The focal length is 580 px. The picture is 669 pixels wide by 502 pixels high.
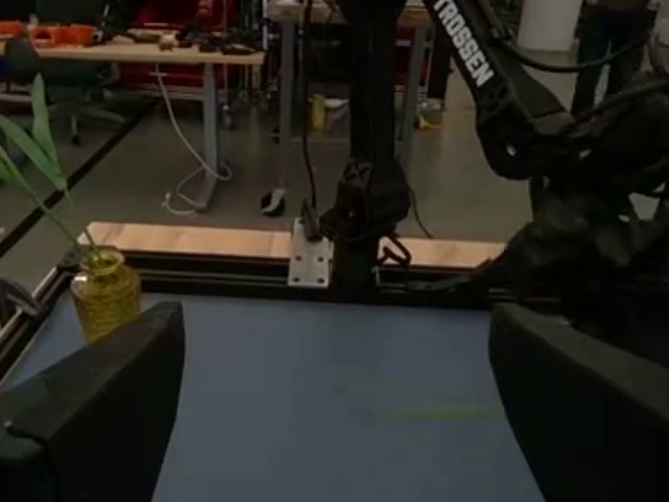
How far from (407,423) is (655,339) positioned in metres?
0.239

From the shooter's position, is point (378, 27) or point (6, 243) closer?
point (378, 27)

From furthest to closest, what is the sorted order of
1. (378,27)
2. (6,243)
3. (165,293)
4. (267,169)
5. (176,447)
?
(267,169), (6,243), (165,293), (378,27), (176,447)

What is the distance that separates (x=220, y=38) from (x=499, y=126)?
2.493 meters

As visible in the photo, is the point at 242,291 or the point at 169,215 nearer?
the point at 242,291

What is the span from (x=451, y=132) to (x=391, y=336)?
3625mm

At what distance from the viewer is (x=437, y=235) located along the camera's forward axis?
2703mm

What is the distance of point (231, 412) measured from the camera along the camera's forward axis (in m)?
0.547

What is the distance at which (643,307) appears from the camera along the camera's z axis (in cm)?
39.1

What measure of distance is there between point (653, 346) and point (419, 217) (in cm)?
248.7

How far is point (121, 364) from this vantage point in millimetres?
76

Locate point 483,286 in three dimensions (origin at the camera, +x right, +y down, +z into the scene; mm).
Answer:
(182, 43, 724)

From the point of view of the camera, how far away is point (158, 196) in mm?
2938

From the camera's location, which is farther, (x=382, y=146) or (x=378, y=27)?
(x=382, y=146)

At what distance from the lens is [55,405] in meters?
0.064

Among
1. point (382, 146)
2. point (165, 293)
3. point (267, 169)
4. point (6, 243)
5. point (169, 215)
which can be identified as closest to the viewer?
point (382, 146)

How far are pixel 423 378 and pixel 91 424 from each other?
1.863 ft

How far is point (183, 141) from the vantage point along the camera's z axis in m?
3.446

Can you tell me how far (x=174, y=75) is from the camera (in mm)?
3789

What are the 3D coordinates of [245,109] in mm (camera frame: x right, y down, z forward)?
(-595, -945, 3768)

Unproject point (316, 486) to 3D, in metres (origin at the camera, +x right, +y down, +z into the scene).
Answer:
(-0.016, 0.195, 0.481)

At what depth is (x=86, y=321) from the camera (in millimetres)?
589

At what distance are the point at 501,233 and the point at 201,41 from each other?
1.690m
